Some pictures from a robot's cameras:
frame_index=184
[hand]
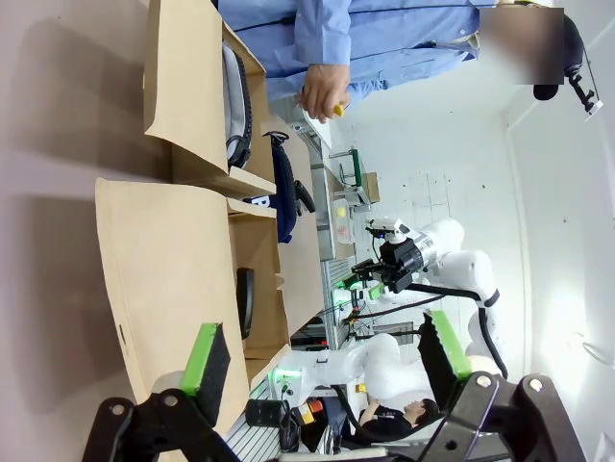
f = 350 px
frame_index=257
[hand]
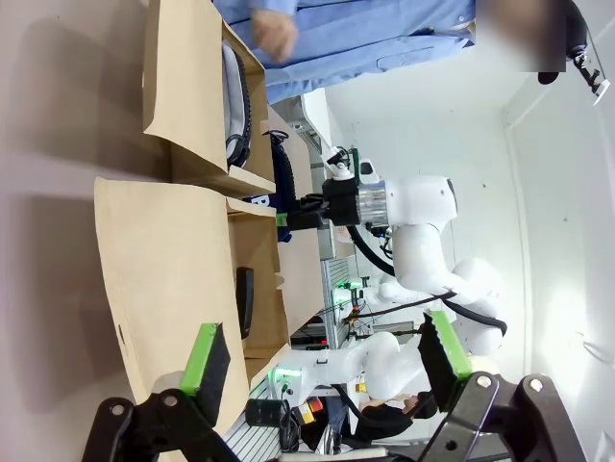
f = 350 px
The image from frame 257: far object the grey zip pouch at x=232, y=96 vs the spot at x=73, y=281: the grey zip pouch at x=232, y=96
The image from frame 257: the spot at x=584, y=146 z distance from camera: 187.0 centimetres
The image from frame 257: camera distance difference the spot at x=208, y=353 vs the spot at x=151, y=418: 2.9 centimetres
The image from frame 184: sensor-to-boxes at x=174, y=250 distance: 29.3 centimetres
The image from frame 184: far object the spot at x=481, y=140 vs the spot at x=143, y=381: the spot at x=481, y=140
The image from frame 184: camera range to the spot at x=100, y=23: 29.5 centimetres
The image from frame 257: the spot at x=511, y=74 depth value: 250.8 centimetres
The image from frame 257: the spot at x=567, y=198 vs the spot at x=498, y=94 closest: the spot at x=567, y=198
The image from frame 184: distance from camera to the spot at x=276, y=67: 72.6 centimetres
